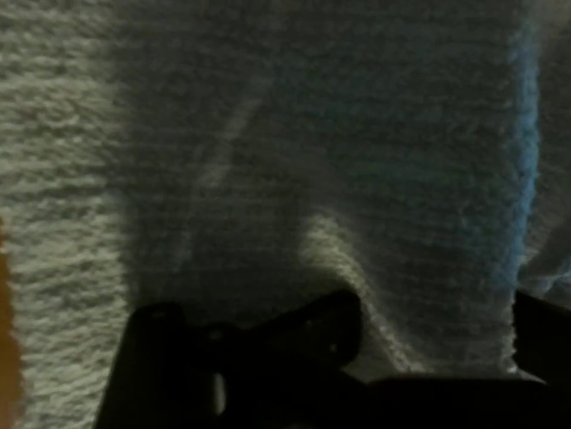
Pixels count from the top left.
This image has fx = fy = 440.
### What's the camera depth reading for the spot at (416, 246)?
115 millimetres

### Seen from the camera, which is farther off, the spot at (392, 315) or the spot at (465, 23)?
the spot at (392, 315)

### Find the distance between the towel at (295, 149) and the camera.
115 millimetres

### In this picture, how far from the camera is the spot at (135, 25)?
103 millimetres

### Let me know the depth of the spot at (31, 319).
119 millimetres

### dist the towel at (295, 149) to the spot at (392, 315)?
55 millimetres

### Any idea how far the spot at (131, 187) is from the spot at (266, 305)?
49 millimetres

